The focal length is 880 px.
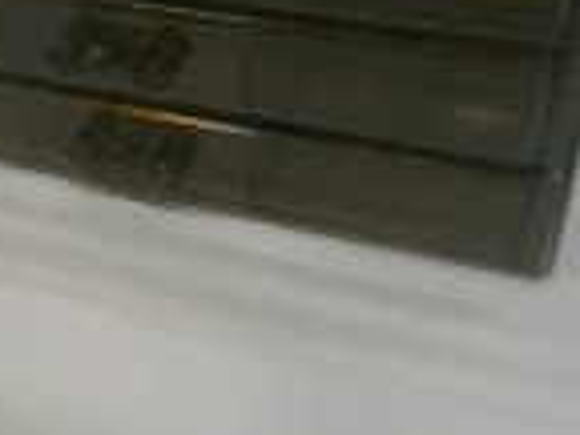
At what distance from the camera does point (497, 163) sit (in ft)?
0.71

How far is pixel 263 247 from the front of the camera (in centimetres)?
24.8

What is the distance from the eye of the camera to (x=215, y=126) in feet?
0.77

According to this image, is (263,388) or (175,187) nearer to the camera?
(263,388)

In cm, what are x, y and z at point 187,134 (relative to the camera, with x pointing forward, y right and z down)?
(23.8, -2.9, -2.3)

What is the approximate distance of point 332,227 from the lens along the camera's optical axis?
246 mm

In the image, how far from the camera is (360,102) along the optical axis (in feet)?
0.71

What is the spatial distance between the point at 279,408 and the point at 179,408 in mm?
24

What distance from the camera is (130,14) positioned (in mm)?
216

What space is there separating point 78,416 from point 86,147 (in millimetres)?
77

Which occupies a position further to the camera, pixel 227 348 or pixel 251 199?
pixel 251 199

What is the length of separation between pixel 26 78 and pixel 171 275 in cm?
7.0

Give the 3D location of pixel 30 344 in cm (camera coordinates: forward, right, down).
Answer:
(22.4, -6.7, 3.2)

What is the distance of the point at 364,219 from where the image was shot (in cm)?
24.1

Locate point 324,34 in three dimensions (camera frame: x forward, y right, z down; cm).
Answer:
(20.5, 0.8, -4.3)

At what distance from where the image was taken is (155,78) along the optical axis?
0.23 meters

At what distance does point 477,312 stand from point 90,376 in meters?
0.10

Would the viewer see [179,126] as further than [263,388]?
Yes

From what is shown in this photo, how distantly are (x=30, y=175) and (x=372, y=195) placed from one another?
0.358ft

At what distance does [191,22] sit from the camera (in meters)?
0.21
